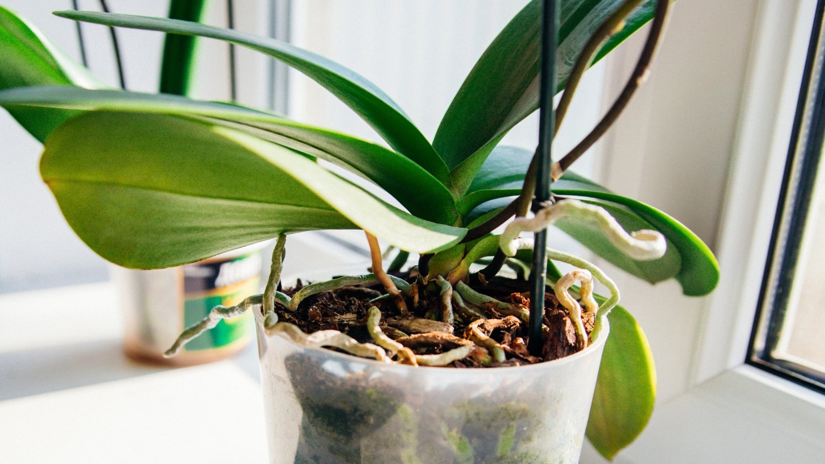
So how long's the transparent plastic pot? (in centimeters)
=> 12.0
